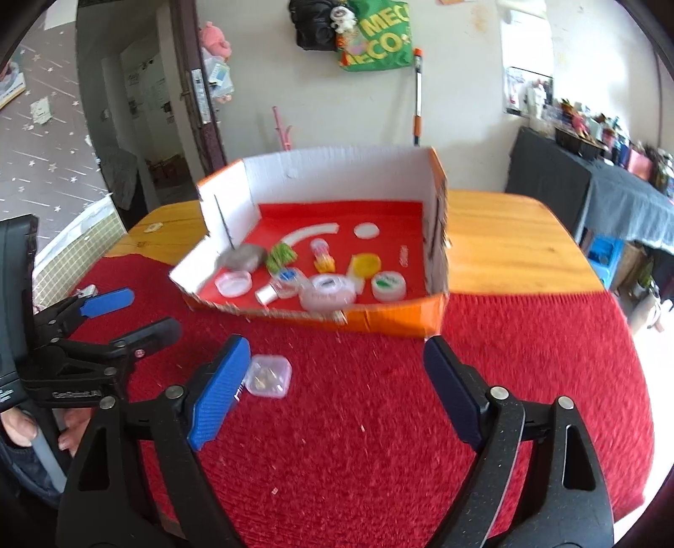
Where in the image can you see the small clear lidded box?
(268, 375)

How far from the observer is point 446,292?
17.7 centimetres

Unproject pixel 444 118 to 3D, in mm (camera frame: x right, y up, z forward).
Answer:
(537, 736, 1042)

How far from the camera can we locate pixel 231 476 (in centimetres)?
13.4

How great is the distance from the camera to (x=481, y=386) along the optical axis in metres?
0.071

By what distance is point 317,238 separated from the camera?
0.354 metres

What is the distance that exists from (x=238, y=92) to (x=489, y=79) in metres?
1.353

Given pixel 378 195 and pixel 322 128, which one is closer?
pixel 378 195

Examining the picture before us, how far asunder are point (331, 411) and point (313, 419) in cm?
1.5

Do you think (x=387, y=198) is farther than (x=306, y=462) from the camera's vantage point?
Yes

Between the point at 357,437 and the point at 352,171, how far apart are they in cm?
31.4

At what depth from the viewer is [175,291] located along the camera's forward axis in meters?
0.307

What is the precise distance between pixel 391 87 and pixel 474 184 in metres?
0.672

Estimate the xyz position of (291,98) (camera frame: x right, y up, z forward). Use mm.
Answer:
(-231, 912, 1162)

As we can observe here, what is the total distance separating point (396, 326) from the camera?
0.645ft

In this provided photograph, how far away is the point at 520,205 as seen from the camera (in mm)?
383

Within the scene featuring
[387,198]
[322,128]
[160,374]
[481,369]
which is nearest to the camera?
[481,369]

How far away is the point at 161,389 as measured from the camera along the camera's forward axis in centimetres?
19.3
